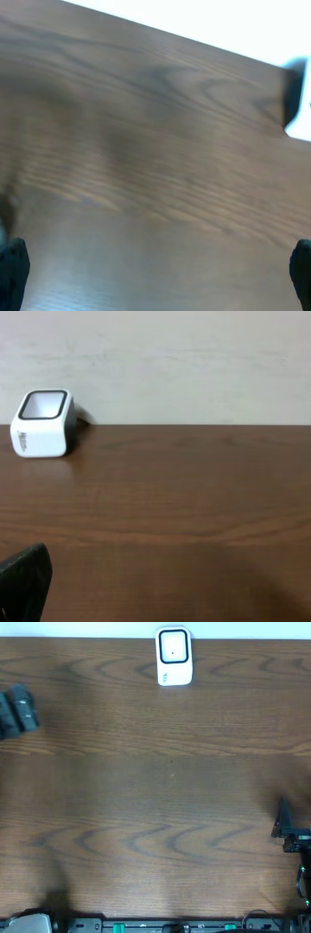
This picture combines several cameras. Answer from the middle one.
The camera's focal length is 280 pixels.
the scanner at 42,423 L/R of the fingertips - Left.
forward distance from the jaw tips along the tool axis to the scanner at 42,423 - 0.368m.
